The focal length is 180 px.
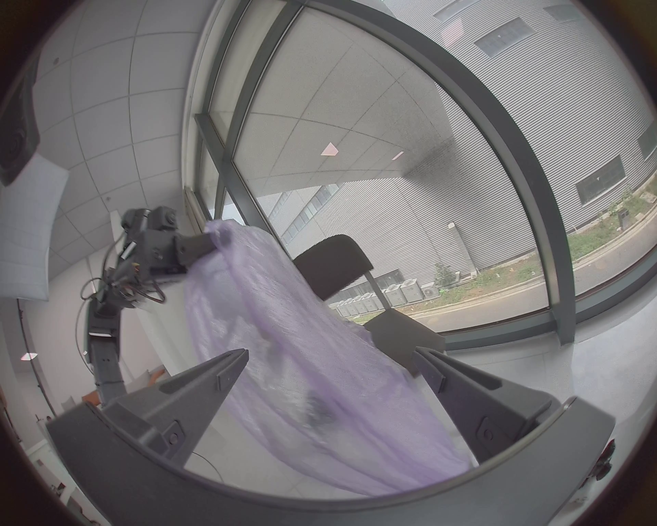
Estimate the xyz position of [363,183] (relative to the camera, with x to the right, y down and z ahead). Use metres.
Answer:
(0.180, -0.410, 0.854)

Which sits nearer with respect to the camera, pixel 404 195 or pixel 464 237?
pixel 464 237

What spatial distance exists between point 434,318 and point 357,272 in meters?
0.559

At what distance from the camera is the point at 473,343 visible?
639 mm

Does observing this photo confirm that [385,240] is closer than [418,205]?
No

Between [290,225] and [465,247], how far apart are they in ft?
3.611

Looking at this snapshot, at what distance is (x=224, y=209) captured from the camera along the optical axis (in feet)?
6.631

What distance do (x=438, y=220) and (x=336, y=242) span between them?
46.5cm

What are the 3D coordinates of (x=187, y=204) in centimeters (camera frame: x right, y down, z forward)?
(-231.4, -97.1, 235.6)

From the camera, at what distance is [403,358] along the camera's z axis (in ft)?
1.242

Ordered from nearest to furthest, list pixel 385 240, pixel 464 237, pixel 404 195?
pixel 464 237 → pixel 404 195 → pixel 385 240

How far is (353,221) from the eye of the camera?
0.958 m

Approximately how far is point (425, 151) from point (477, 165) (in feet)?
0.738

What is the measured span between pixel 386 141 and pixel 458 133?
31.1 cm

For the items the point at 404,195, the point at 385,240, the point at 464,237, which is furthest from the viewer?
the point at 385,240

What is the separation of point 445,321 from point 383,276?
0.418 m

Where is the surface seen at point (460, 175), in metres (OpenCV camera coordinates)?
(0.537, -0.359, 0.572)

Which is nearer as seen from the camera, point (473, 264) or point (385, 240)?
point (473, 264)

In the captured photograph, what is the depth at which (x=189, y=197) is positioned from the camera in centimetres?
222.6

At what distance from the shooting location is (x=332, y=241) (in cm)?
69.9

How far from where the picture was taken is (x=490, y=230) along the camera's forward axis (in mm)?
564

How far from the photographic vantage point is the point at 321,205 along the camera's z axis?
3.465 feet

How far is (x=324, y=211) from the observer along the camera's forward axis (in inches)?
41.62
